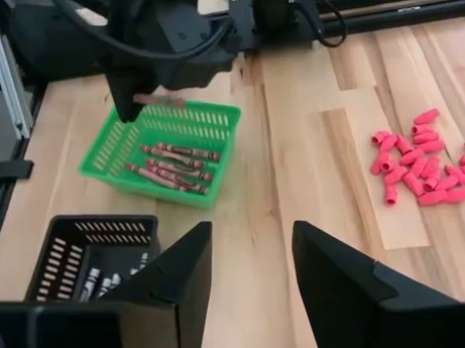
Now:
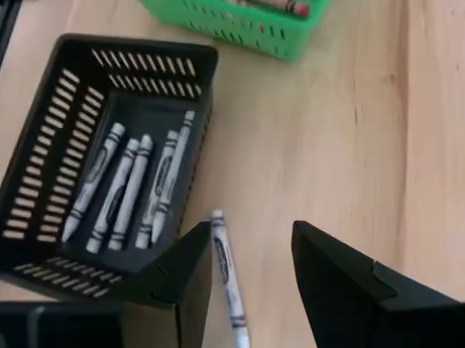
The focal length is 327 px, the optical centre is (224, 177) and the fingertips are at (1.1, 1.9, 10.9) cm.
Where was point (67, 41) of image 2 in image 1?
[58, 220]
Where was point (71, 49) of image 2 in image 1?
[60, 224]
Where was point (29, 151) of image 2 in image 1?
[35, 295]
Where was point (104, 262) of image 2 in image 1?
out of view
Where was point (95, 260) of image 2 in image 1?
out of view
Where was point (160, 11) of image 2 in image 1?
[118, 188]
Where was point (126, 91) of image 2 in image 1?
[98, 244]
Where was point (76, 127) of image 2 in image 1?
[64, 276]
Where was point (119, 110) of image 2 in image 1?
[94, 258]
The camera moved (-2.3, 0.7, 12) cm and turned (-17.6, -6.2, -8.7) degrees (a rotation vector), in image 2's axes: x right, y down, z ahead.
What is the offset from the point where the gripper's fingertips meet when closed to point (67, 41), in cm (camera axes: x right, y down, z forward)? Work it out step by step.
In image 1: (58, 220)
Lens distortion: small
With the camera's turn undone = (58, 220) rotated by (17.6, 6.2, 8.7) degrees = (101, 97)
Parallax in y = 97 - 41 = 56 px
Pixels from centre = 97 - 177 = -80 px
Depth = (focal length × move down - pixels from centre × move ahead) / parallax = (327 × 0.7 - (-80) × 12) / 56 = (228.9 - (-960)) / 56 = 1188.9 / 56 = 21.2 cm
Right of the camera = (x - centre x) × depth / focal length = (67 - 224) × 21.2 / 327 = -10.2 cm
Down from the camera = (y - centre y) × depth / focal length = (41 - 177) × 21.2 / 327 = -8.8 cm
From the fingertips = (right, down, depth) - fingertips = (-10.2, -8.8, 21.2) - (1.1, 1.9, 10.9) = (-11.3, -10.7, 10.3) cm
If I closed now, would that point be between the fingertips? no
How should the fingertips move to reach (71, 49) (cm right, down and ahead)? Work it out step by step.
In image 1: (60, 224)
Lens distortion: small
With the camera's turn undone = (60, 224) rotated by (17.6, 6.2, 8.7) degrees = (103, 101)
Parallax in y = 101 - 49 = 52 px
Pixels from centre = 101 - 177 = -76 px
Depth = (focal length × move down - pixels from centre × move ahead) / parallax = (327 × 0.7 - (-76) × 12) / 52 = (228.9 - (-912)) / 52 = 1140.9 / 52 = 21.9 cm
Right of the camera ≈ -10.4 cm
Down from the camera ≈ -8.6 cm
From the fingertips = (right, down, depth) - fingertips = (-10.4, -8.6, 21.9) - (1.1, 1.9, 10.9) = (-11.5, -10.5, 11.0) cm
If I closed now, would that point be between the fingertips? no
